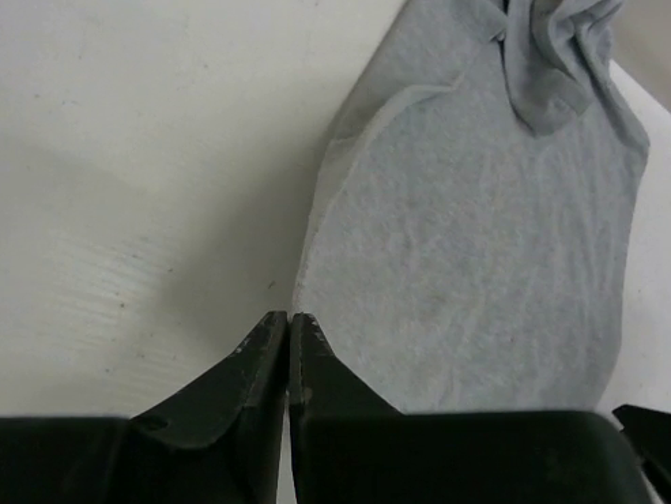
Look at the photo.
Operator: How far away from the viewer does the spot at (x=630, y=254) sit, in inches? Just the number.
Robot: 20.1
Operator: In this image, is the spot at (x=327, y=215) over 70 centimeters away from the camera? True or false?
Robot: false
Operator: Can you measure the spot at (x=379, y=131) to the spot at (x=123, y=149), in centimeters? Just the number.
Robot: 16.3
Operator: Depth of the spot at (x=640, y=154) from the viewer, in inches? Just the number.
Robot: 22.1
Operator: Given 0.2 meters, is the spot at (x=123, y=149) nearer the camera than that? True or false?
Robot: false
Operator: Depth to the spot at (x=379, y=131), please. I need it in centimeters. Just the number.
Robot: 34.5
